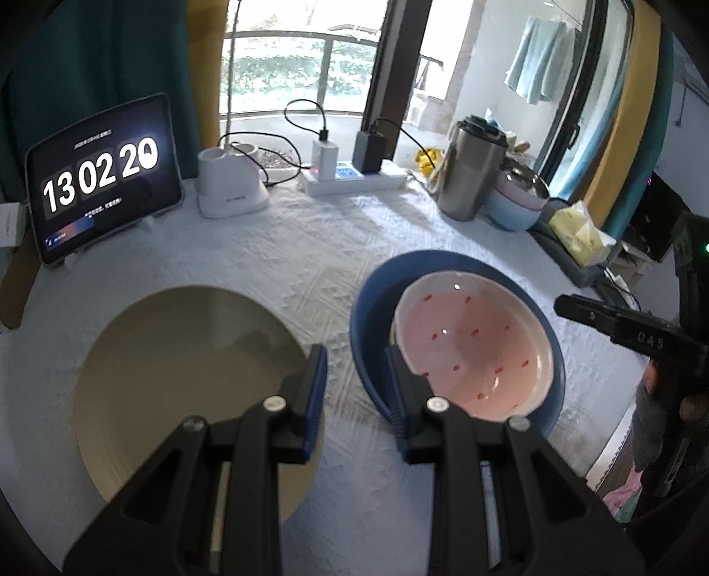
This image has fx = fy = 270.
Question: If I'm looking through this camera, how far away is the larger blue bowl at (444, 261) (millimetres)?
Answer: Approx. 209 mm.

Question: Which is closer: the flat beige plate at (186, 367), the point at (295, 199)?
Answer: The flat beige plate at (186, 367).

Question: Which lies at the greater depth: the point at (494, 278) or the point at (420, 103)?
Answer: The point at (420, 103).

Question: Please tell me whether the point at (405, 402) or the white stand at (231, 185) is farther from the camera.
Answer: The white stand at (231, 185).

